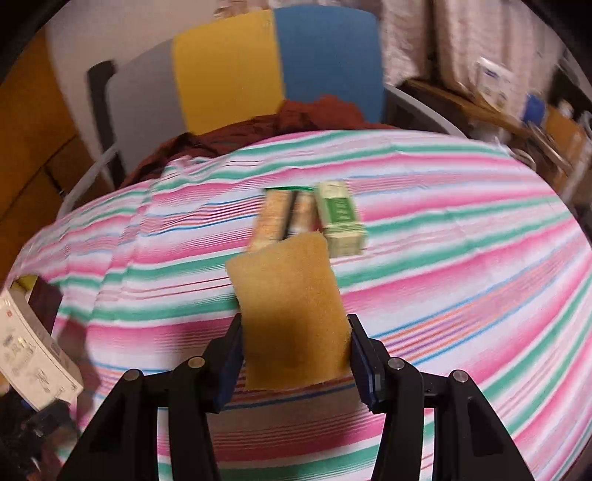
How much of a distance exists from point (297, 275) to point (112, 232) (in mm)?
305

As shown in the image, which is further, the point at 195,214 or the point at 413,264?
the point at 195,214

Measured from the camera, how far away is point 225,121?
67.6cm

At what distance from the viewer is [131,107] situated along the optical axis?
568 mm

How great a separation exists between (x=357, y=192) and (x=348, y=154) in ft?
0.258

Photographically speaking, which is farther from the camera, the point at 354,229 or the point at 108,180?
the point at 108,180

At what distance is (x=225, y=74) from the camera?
0.550 metres

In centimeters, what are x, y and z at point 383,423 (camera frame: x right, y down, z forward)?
(5.5, 10.3, 10.7)

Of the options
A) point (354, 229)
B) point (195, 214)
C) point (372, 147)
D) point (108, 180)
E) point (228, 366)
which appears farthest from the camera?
point (108, 180)

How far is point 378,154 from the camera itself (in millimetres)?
271

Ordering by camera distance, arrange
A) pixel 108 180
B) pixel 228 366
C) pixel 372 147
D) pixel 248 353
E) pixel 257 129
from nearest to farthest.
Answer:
pixel 228 366
pixel 248 353
pixel 372 147
pixel 257 129
pixel 108 180

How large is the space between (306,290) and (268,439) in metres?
0.100

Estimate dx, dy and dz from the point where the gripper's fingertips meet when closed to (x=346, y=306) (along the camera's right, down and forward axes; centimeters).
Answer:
(3.7, -0.2, 3.2)

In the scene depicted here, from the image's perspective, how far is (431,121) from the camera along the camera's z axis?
0.427 metres

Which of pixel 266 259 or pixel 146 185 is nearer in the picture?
pixel 266 259

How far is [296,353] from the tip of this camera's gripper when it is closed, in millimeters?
34

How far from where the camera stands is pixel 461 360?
4.83 inches

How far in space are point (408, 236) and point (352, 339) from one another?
0.140 metres

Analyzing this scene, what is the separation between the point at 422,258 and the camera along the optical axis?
7.09 inches

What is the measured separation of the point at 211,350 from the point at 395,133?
1.185 ft

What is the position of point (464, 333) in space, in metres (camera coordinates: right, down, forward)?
(0.132, 0.058, 0.135)

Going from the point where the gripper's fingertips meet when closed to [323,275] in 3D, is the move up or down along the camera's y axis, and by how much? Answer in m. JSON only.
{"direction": "up", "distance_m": 0.029}

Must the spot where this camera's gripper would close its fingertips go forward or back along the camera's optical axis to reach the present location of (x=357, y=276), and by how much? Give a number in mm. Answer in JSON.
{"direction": "forward", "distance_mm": 47}

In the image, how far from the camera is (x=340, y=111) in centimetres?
30.5

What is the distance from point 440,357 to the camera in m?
0.128

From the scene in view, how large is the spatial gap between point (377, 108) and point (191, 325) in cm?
86.1

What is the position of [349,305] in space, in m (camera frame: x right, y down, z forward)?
(0.040, 0.034, 0.162)
